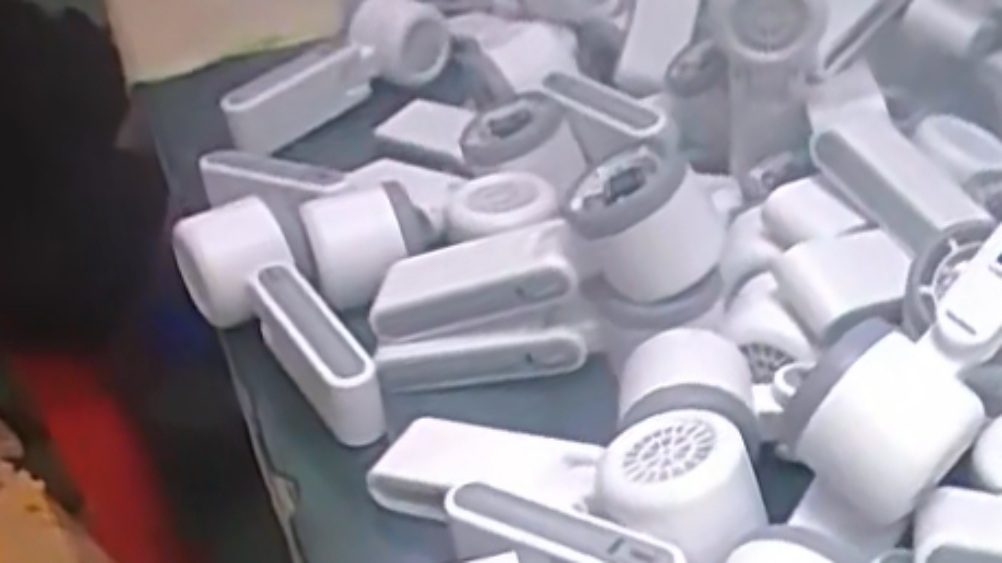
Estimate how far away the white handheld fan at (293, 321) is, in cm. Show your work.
Endpoints: (201, 212), (362, 446)
True size ≈ 13.4 cm
Size in pixels = √((362 - 201)² + (446 - 212)²) = 284 px
Focal length ≈ 1240 px
Depth = focal length · true size / size in pixels = 1240 · 13.4 / 284 = 58.5 cm
